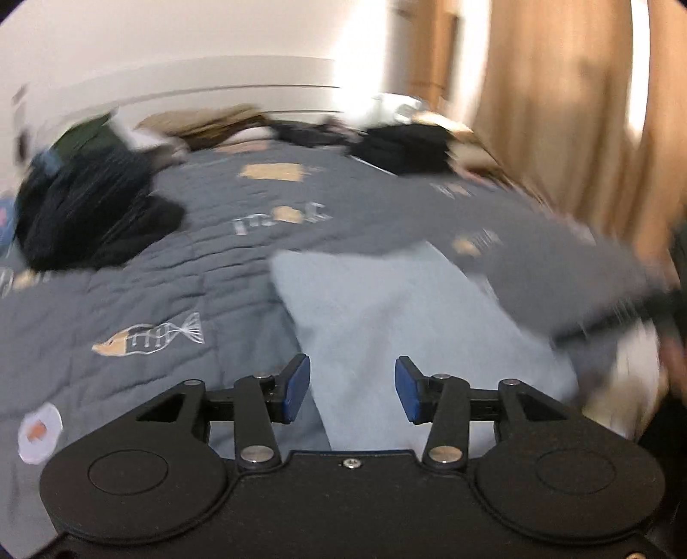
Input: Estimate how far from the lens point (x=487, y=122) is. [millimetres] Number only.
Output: 1437
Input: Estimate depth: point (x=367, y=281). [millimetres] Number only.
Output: 350
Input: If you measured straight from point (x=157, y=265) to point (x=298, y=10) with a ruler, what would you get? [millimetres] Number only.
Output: 1859
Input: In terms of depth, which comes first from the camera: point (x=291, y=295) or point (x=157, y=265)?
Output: point (x=291, y=295)
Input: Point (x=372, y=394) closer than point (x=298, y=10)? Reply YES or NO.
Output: YES
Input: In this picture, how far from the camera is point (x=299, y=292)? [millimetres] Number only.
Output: 334
